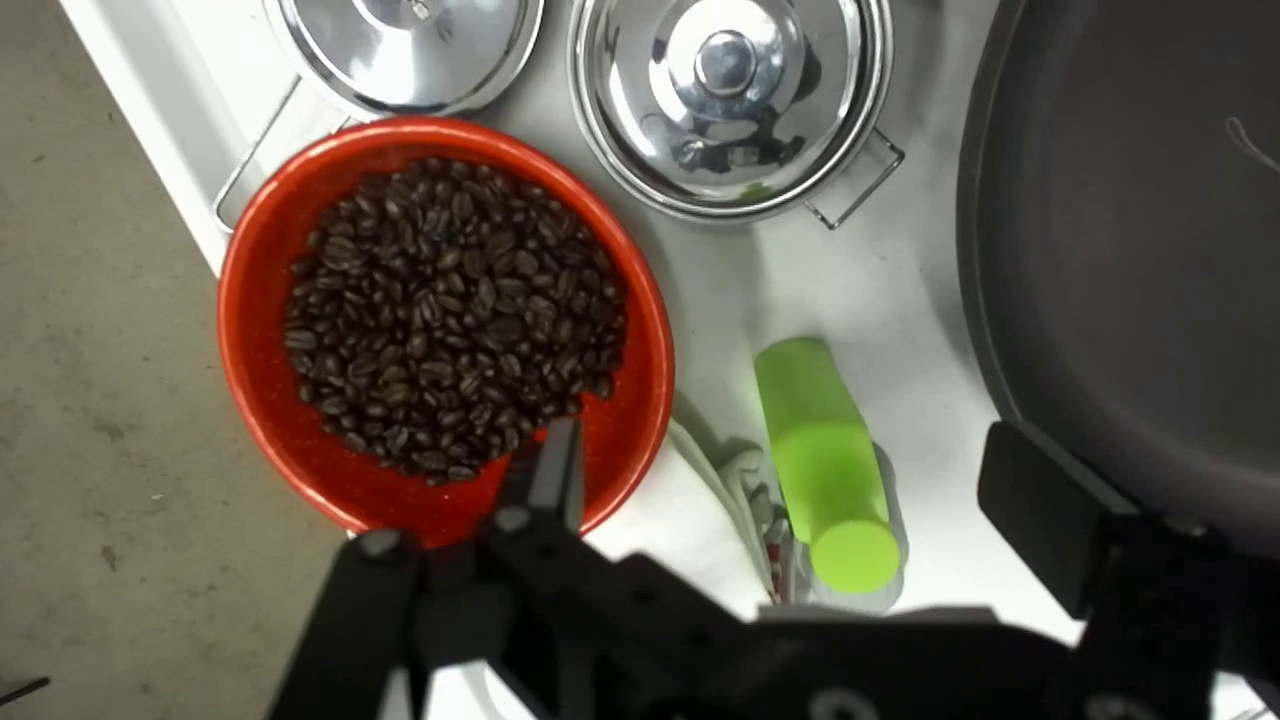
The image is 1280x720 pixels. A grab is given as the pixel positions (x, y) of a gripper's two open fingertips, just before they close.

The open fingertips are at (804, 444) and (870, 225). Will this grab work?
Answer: No

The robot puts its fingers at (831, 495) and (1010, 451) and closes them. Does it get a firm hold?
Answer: No

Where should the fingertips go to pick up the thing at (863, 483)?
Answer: [[746, 495], [920, 467]]

